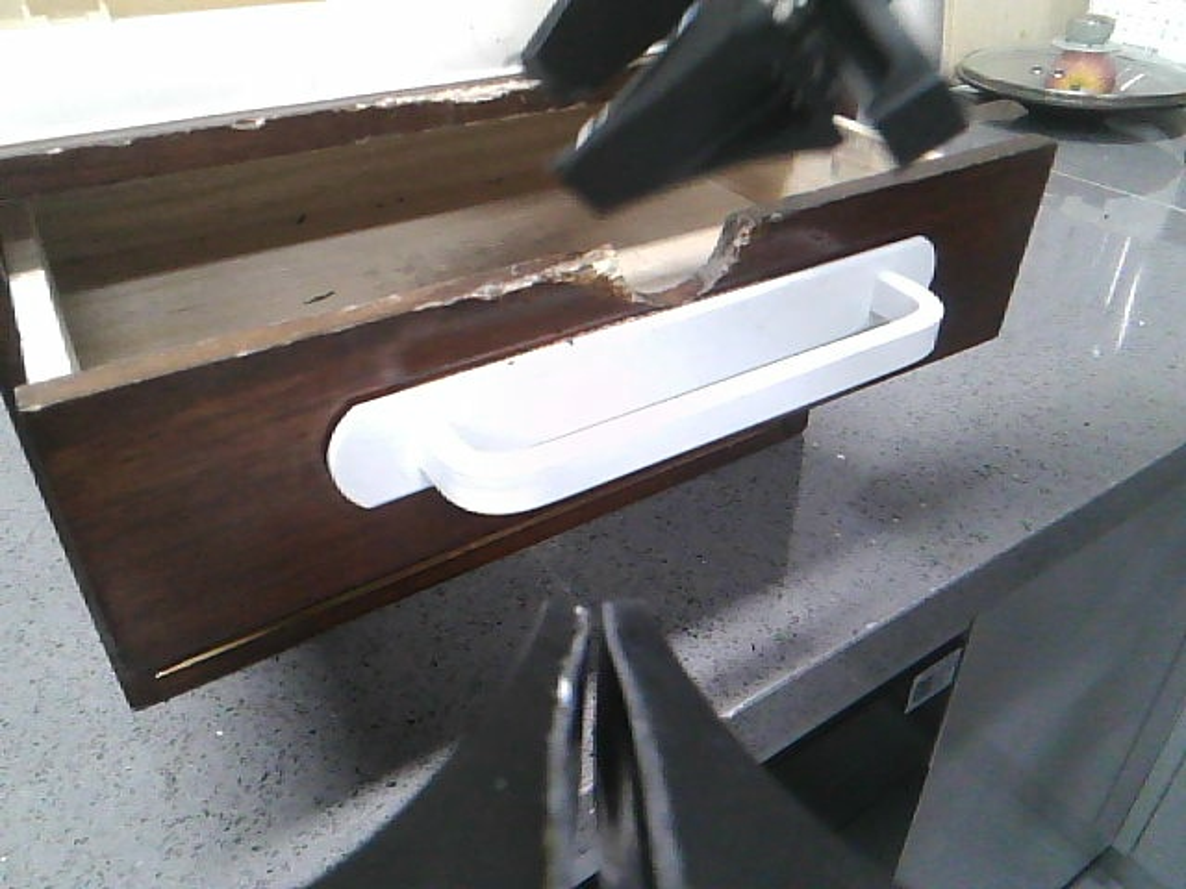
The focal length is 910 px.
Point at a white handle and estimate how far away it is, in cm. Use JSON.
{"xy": [479, 434], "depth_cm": 23.4}
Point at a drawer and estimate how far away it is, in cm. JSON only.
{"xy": [225, 286], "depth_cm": 37.6}
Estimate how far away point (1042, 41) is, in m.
1.288
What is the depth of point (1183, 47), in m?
1.155
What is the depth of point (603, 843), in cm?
10.3
